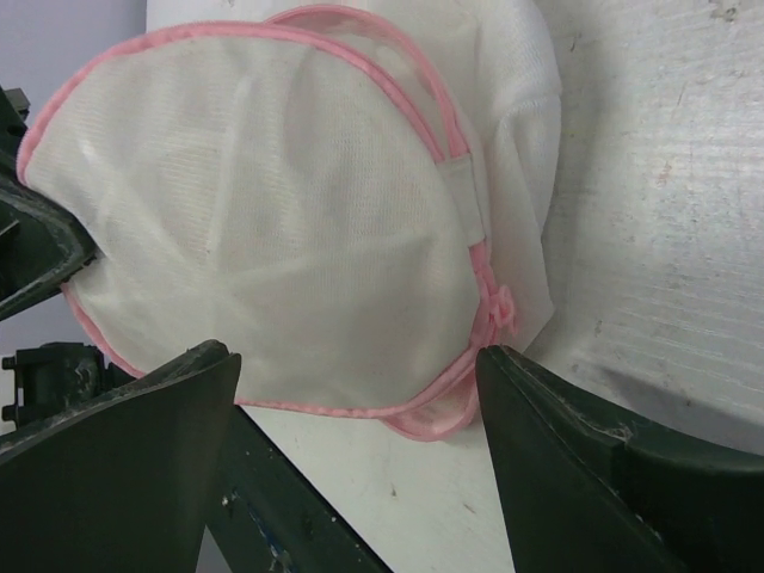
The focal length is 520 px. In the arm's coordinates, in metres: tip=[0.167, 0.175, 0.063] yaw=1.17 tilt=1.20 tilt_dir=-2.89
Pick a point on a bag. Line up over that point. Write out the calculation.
Bag: pixel (272, 190)
Where the gripper would land: (366, 348)
Offset right in the picture ≈ -0.007 m
Offset up in the picture ≈ 0.045 m
Picture right, in the arm's axes = (cos(yaw), sin(yaw)) = (cos(1.17), sin(1.17)) = (0.390, 0.921)
Picture up, in the arm's axes = (-sin(yaw), cos(yaw)) = (-0.921, 0.390)
Move = offset right × picture right + offset up × picture up = -0.007 × (0.390, 0.921) + 0.045 × (-0.921, 0.390) = (-0.044, 0.011) m
Goal = tip + move = (0.167, 0.175) + (-0.044, 0.011) = (0.123, 0.186) m
Length of the move = √((-0.044)² + 0.011²) = 0.045 m
Lined up before moving (within 0.02 m)? 0.045 ≥ 0.02, so no
